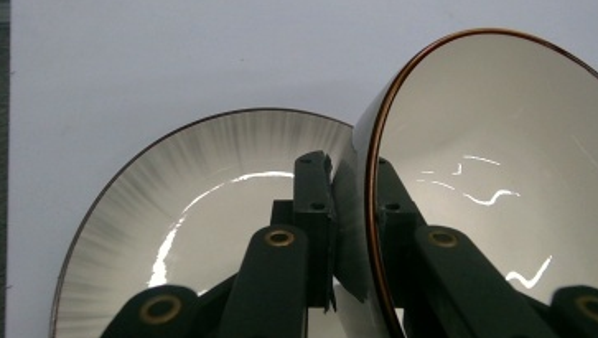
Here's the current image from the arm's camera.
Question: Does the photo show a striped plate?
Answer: yes

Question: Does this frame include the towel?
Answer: no

